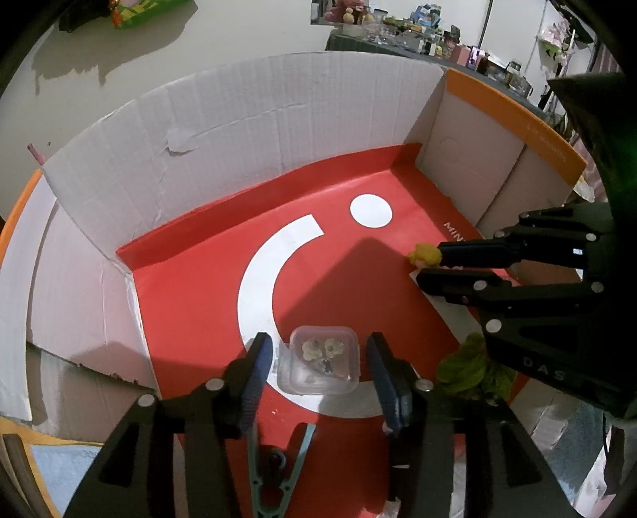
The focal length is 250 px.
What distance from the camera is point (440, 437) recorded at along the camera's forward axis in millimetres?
51

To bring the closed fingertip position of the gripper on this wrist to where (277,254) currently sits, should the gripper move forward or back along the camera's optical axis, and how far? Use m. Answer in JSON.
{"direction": "forward", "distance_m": 0.021}

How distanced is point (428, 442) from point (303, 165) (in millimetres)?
161

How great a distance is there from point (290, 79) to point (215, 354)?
15.5cm

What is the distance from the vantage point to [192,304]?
13.3 centimetres

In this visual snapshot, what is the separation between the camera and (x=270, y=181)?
14.8 centimetres

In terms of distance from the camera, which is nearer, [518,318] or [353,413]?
[518,318]

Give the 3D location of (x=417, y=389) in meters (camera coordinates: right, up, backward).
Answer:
(0.035, -0.041, -0.075)

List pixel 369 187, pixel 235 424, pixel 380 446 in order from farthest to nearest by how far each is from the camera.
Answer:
pixel 369 187
pixel 380 446
pixel 235 424

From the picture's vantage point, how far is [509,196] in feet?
0.433

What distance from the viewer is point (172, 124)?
0.087 metres

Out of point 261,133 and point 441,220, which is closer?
point 261,133

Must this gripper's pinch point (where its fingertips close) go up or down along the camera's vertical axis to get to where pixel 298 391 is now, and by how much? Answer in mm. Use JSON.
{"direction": "down", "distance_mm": 25}

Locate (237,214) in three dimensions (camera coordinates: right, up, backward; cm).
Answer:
(-5.4, 3.9, -15.2)

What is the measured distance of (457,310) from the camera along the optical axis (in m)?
0.137

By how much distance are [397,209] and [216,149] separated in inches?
5.24

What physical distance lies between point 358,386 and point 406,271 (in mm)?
78

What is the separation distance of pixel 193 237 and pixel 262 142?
0.245 ft

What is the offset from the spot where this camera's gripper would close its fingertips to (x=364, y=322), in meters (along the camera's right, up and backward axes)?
(0.026, 0.007, -0.003)

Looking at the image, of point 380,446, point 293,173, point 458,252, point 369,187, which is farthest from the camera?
point 369,187

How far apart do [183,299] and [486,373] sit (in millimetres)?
173

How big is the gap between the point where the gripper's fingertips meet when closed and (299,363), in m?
0.020

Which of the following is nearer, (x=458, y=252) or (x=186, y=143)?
(x=186, y=143)

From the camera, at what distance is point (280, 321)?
132 mm

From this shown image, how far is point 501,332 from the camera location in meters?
0.073

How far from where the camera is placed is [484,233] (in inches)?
6.56

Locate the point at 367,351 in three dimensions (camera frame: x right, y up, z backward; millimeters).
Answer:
(24, -39, -115)
